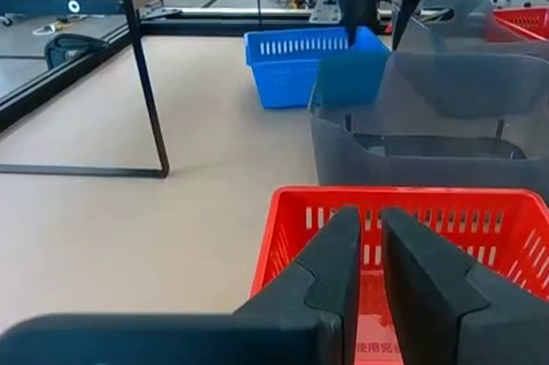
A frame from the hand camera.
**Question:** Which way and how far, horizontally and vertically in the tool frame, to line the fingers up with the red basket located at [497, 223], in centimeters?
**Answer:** In gripper coordinates, pointing the fingers straight at the red basket located at [497, 223] calls for a shift of 8.8 cm to the right and 7.3 cm down.

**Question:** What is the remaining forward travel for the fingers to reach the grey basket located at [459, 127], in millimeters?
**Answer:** 308 mm more.

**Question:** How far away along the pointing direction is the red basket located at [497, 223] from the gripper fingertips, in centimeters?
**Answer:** Something like 12.9 cm.

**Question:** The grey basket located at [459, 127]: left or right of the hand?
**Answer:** For the grey basket located at [459, 127], it's right.

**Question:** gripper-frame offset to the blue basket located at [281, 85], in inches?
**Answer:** Shift 2.6 in to the left, 1.7 in down and 14.9 in forward.

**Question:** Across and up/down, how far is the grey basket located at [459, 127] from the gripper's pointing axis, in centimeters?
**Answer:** To line the gripper up with the grey basket located at [459, 127] in its own frame, it should move 11.3 cm to the right and 6.9 cm down.

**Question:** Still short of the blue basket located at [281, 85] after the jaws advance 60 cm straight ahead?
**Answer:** no

